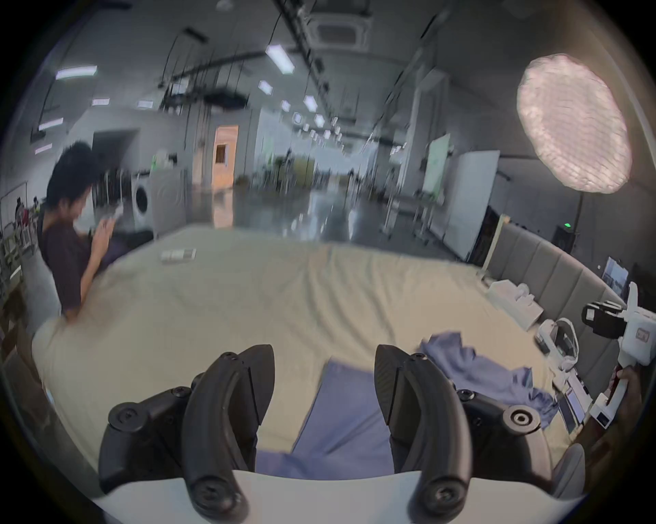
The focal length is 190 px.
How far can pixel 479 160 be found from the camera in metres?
2.084

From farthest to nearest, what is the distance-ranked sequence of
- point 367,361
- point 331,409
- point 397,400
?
point 367,361, point 331,409, point 397,400

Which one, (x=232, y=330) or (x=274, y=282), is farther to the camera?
(x=274, y=282)

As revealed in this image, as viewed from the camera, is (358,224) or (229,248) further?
(358,224)

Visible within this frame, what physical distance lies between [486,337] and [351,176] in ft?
21.649

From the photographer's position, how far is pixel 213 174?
583.3 cm

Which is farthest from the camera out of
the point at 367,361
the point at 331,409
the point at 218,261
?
the point at 218,261

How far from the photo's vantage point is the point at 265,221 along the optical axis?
3153 mm

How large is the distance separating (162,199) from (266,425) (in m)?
2.649

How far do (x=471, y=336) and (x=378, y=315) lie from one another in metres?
0.337

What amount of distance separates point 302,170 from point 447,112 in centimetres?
544.0

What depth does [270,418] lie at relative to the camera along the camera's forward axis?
0.254 meters

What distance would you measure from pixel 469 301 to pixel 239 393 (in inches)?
35.78

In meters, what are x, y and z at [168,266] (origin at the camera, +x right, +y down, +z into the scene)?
(-0.641, 0.014, 0.611)

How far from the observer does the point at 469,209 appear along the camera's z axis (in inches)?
95.24

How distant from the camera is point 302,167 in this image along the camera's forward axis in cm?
624.3

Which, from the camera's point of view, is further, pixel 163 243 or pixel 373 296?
pixel 163 243

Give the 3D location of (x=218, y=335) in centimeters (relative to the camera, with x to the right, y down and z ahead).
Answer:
(-26.2, 17.5, 39.8)

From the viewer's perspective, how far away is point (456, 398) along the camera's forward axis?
0.168ft

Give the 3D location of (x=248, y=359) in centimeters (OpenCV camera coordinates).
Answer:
(-4.0, 4.9, 8.5)

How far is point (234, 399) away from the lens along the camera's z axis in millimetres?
61

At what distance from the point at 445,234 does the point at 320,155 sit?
5.120 metres

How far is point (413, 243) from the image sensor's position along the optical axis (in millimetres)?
3125
